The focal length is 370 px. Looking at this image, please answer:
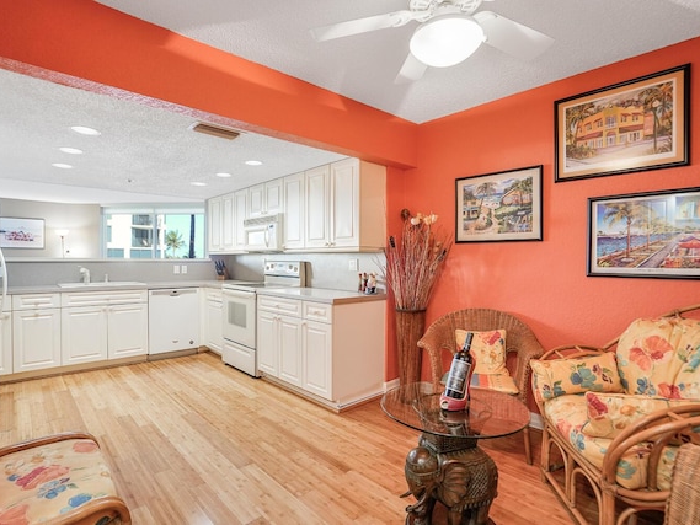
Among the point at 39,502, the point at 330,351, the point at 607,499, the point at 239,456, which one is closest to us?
the point at 39,502

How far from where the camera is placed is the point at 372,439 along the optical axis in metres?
2.61

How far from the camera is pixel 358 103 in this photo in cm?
288

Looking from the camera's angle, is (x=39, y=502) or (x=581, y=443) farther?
(x=581, y=443)

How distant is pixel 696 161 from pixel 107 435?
13.5 ft

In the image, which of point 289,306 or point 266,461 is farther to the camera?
point 289,306

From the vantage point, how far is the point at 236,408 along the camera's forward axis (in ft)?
10.3

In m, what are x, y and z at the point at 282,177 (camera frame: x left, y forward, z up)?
(0.76, 4.18, 0.95)

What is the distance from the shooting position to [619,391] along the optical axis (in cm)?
206

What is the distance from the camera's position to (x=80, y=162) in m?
3.72

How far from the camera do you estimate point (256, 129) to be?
2360 mm

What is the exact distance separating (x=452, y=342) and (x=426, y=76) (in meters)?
1.92

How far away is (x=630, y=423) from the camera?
1.49 metres

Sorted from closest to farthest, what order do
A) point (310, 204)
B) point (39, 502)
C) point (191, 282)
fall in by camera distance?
1. point (39, 502)
2. point (310, 204)
3. point (191, 282)

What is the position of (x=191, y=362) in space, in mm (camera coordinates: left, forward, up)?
(1958, 4569, -1229)

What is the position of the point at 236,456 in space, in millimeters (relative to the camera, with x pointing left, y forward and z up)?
(724, 2370, -1242)

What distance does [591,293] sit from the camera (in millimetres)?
2434

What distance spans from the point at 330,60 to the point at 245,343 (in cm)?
293

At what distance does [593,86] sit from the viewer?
241 cm

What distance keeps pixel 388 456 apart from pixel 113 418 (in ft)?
7.19

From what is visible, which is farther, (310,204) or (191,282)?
(191,282)

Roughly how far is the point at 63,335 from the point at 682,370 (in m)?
5.13

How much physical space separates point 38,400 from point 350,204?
3.27 m
